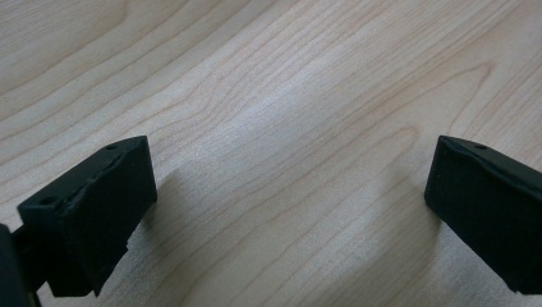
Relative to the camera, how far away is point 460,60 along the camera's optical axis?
12.2 centimetres

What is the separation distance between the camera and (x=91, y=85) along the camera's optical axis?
0.367ft

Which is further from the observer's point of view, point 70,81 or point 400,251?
point 70,81

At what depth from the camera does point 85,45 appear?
0.391 ft

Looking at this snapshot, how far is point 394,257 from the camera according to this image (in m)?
0.090

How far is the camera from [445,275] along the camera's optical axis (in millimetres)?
88

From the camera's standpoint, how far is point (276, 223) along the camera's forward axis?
0.093 metres

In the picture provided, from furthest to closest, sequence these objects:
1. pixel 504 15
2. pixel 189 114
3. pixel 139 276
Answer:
pixel 504 15
pixel 189 114
pixel 139 276

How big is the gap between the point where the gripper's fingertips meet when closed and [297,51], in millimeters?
52

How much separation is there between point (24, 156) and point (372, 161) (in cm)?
12.7

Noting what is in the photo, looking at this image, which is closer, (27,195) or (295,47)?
(27,195)

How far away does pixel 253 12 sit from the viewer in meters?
0.129

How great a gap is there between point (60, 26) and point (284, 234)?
133 millimetres

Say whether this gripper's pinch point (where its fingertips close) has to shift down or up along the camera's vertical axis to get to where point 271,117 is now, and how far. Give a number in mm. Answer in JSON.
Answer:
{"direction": "up", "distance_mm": 21}

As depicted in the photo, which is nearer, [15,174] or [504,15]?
[15,174]

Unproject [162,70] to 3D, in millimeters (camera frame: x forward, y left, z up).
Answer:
(115, 45, 34)

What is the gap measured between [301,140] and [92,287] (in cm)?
7.6

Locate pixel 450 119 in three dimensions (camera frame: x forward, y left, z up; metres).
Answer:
(0.110, -0.072, 0.013)

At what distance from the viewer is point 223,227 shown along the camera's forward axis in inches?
3.63

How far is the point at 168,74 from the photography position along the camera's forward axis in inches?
4.51

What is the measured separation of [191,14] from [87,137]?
71mm

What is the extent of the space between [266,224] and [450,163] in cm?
5.8

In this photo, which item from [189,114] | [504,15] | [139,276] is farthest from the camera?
[504,15]

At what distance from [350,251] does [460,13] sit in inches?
4.99

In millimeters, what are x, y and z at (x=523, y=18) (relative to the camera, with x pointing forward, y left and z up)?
(132, -121, 64)

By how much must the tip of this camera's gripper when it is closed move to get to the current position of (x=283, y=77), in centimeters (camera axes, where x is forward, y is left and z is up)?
(0.3, 0.5, 3.8)

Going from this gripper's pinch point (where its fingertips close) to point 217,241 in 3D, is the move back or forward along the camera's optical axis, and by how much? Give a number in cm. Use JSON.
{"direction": "back", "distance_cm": 2.2}
